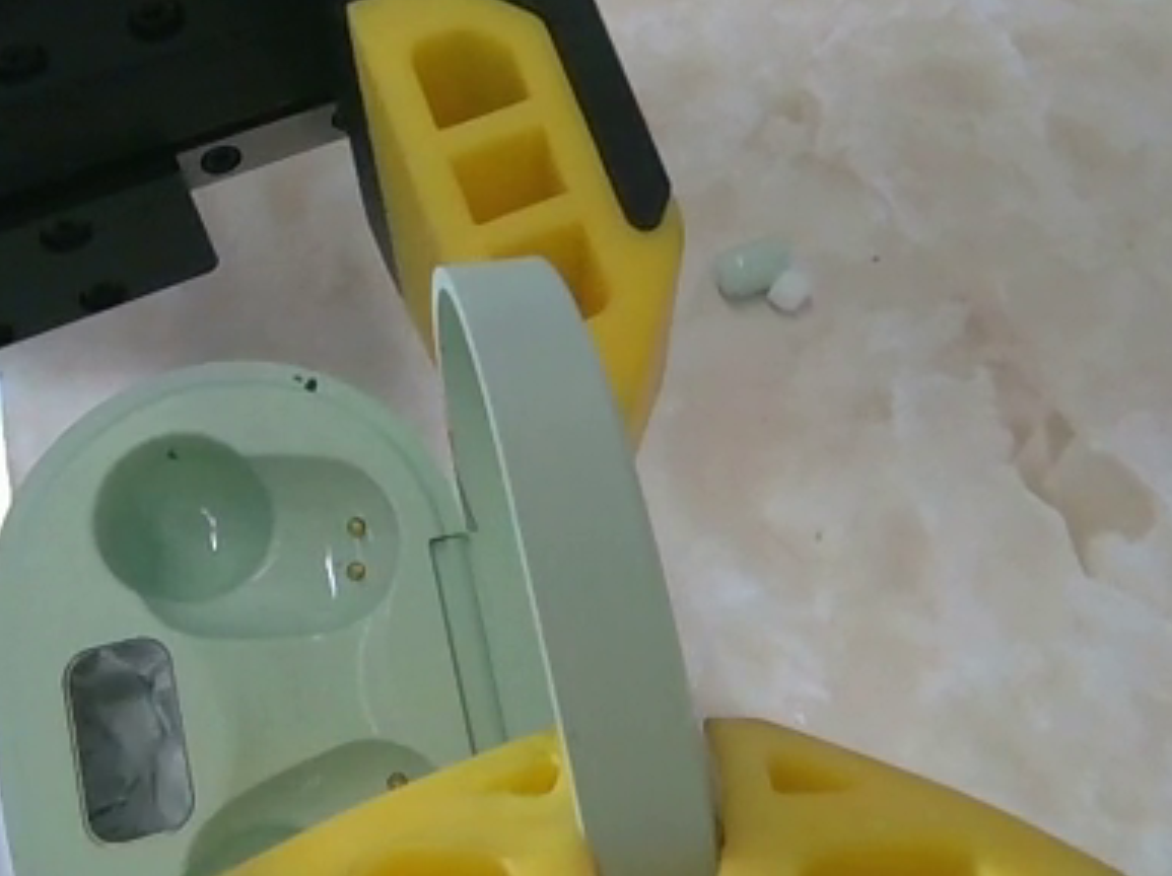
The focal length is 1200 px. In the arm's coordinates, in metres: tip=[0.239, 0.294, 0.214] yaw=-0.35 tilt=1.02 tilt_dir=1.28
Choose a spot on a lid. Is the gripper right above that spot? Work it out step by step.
Lid: pixel (564, 567)
Spot straight below the gripper: (632, 787)
Gap right in the image ≈ -0.002 m
Gap up in the image ≈ 0.006 m
Image right, in the arm's axes = (cos(yaw), sin(yaw)) = (cos(-0.35), sin(-0.35)) = (0.939, -0.343)
Image up, in the arm's axes = (-sin(yaw), cos(yaw)) = (0.343, 0.939)
Move = gap right × image right + gap up × image up = -0.002 × (0.939, -0.343) + 0.006 × (0.343, 0.939) = (0.000, 0.006) m
Goal = tip + move = (0.239, 0.294) + (0.000, 0.006) = (0.239, 0.300) m
Length of the move = √(0.000² + 0.006²) = 0.006 m
Lined up (within 0.02 m)? 0.006 < 0.02, so yes
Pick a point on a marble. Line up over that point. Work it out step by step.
Marble: pixel (1170, 202)
Spot straight below the gripper: (632, 787)
Gap right in the image ≈ 0.145 m
Gap up in the image ≈ 0.204 m
Image right, in the arm's axes = (cos(yaw), sin(yaw)) = (cos(-0.35), sin(-0.35)) = (0.939, -0.343)
Image up, in the arm's axes = (-sin(yaw), cos(yaw)) = (0.343, 0.939)
Move = gap right × image right + gap up × image up = 0.145 × (0.939, -0.343) + 0.204 × (0.343, 0.939) = (0.206, 0.142) m
Goal = tip + move = (0.239, 0.294) + (0.206, 0.142) = (0.445, 0.436) m
Length of the move = √(0.206² + 0.142²) = 0.250 m
Lined up to begin with (within 0.02 m)? 0.250 ≥ 0.02, so no
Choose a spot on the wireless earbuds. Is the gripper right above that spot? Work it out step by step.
Wireless earbuds: pixel (756, 281)
Spot straight below the gripper: (632, 787)
Gap right in the image ≈ 0.020 m
Gap up in the image ≈ 0.182 m
Image right, in the arm's axes = (cos(yaw), sin(yaw)) = (cos(-0.35), sin(-0.35)) = (0.939, -0.343)
Image up, in the arm's axes = (-sin(yaw), cos(yaw)) = (0.343, 0.939)
Move = gap right × image right + gap up × image up = 0.020 × (0.939, -0.343) + 0.182 × (0.343, 0.939) = (0.081, 0.164) m
Goal = tip + move = (0.239, 0.294) + (0.081, 0.164) = (0.320, 0.458) m
Length of the move = √(0.081² + 0.164²) = 0.183 m
Lined up (within 0.02 m)? 0.183 ≥ 0.02, so no
